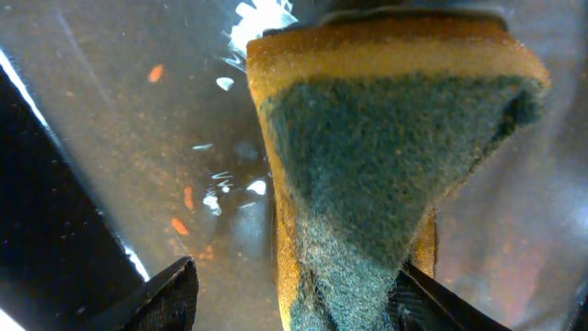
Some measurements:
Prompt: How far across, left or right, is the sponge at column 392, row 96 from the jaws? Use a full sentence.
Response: With respect to the gripper tips, the lateral displacement of the sponge at column 392, row 96 is 1.9 cm to the right.

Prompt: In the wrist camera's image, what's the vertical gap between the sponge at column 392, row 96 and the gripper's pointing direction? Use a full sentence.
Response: The vertical component of the sponge at column 392, row 96's offset from the gripper axis, in the wrist image, is 6.0 cm up.

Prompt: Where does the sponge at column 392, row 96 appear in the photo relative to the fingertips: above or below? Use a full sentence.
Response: The sponge at column 392, row 96 appears above the fingertips in the photo.

